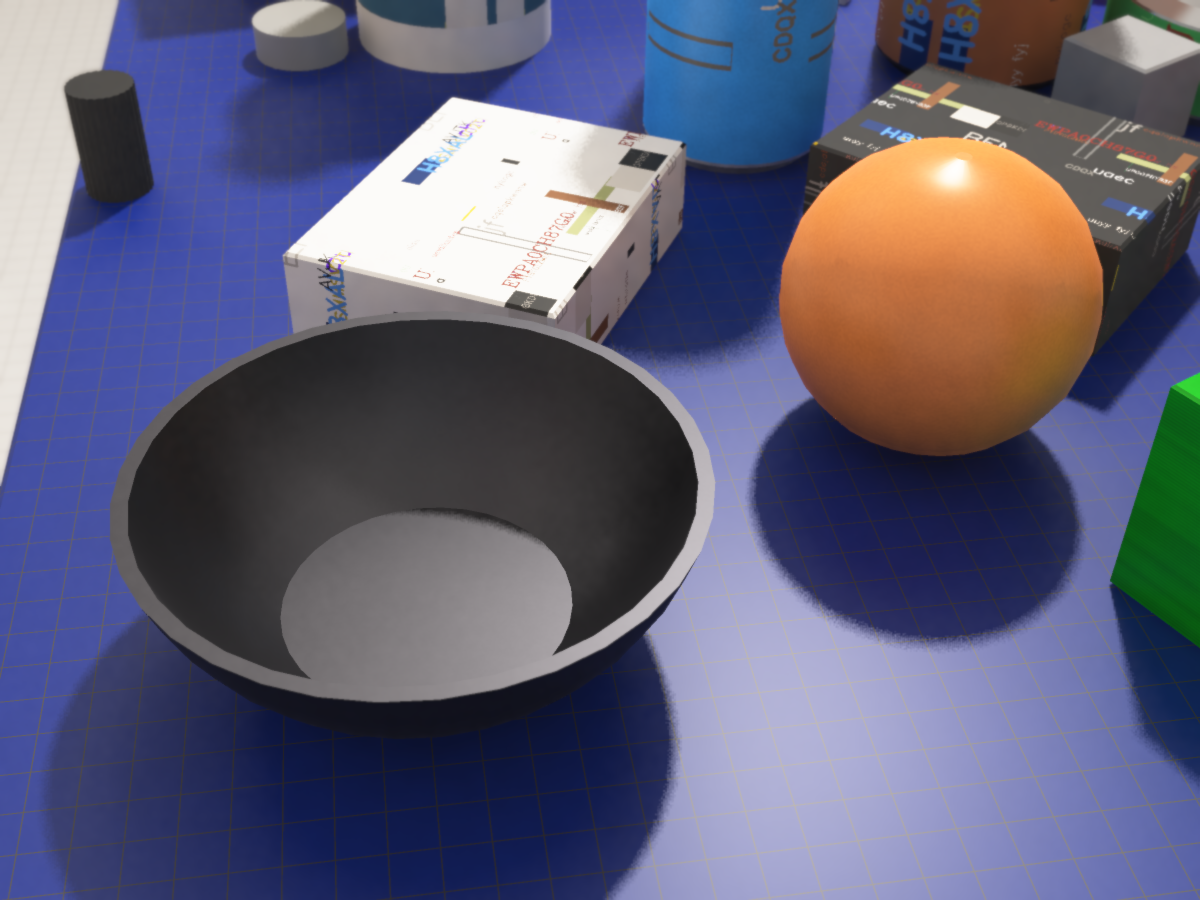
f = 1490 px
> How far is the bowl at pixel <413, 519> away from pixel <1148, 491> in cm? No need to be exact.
14
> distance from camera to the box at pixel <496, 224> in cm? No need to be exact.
35
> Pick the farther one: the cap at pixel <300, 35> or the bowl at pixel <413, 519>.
cap
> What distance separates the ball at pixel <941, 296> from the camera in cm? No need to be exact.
28
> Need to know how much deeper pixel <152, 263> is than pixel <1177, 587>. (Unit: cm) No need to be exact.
10
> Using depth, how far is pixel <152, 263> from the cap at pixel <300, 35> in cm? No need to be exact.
12
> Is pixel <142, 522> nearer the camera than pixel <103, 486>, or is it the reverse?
pixel <142, 522>
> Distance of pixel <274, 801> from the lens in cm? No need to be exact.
25
